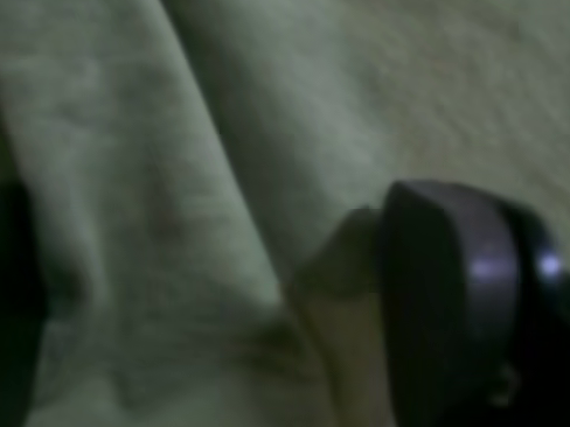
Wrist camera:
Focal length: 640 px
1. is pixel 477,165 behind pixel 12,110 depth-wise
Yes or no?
Yes.
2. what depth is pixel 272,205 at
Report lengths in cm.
Close to 11.2 cm.
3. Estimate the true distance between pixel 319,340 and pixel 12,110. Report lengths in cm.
Around 6.3 cm.
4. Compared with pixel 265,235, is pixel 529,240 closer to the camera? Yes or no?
Yes.
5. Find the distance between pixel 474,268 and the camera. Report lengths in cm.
Pixel 474,268 sits about 7.7 cm away.
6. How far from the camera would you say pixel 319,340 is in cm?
Roughly 10.7 cm from the viewpoint.
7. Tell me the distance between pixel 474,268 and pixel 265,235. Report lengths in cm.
approx 4.1 cm
